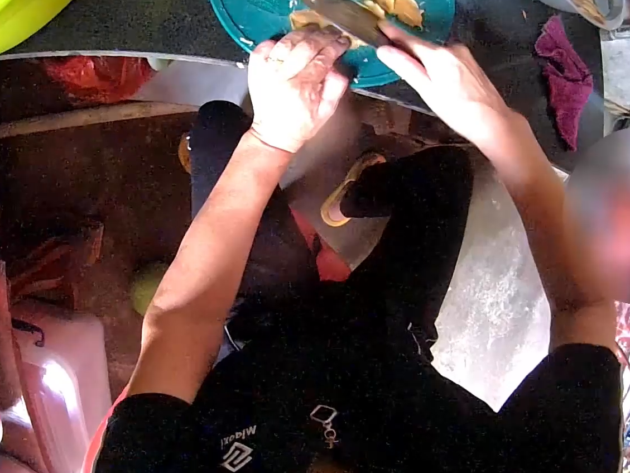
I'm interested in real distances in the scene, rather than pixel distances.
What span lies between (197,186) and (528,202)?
17.88 inches

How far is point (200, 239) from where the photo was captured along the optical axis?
1.074 feet

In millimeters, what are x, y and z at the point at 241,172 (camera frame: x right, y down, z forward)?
(-74, -65, 341)

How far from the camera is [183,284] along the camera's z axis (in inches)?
12.36

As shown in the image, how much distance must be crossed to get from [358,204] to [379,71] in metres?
0.621

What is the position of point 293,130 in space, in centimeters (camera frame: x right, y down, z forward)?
(-2.1, -10.5, 33.0)

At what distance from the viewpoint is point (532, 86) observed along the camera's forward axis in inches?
15.32

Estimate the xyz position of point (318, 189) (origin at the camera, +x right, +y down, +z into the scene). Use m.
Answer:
(0.009, -0.142, 1.029)

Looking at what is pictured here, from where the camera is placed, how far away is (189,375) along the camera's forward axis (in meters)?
0.267

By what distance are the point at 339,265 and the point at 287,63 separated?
413 mm

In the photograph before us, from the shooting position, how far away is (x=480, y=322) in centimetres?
128.6

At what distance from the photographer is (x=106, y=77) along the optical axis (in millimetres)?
540

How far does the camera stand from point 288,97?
0.303 meters

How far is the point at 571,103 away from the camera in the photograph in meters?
0.391

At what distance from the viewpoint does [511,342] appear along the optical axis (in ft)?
4.438
